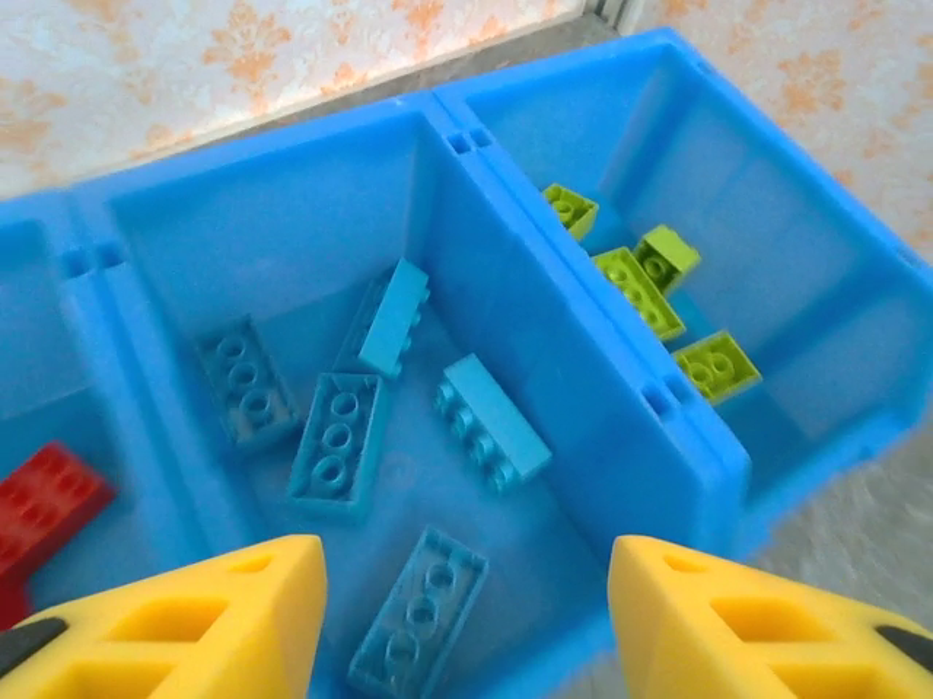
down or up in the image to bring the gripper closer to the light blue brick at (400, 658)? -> down
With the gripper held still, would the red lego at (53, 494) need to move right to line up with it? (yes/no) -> yes
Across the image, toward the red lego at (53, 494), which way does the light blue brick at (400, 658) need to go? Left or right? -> left
